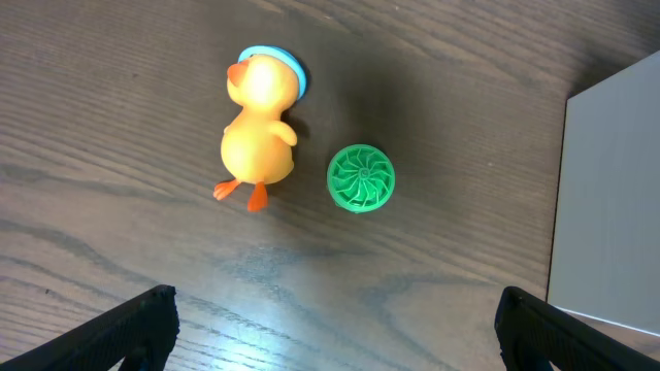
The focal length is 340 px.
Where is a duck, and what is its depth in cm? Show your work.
Location: (266, 78)
Endpoints: (251, 211), (270, 46)
Apparent span = sqrt((270 - 251)^2 + (211 - 46)^2) = 166 px
True span: about 12.0 cm
Distance from the camera = focal length * true span / apparent span = 340 * 12.0 / 166 = 24.6 cm
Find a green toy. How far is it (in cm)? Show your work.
Location: (361, 170)
Endpoints: (360, 144), (360, 212)
Apparent span = 212 - 144 = 68 px
True span: about 5.2 cm
Distance from the camera = focal length * true span / apparent span = 340 * 5.2 / 68 = 26.0 cm
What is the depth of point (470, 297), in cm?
27.0
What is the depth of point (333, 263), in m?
0.265
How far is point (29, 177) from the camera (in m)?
0.255
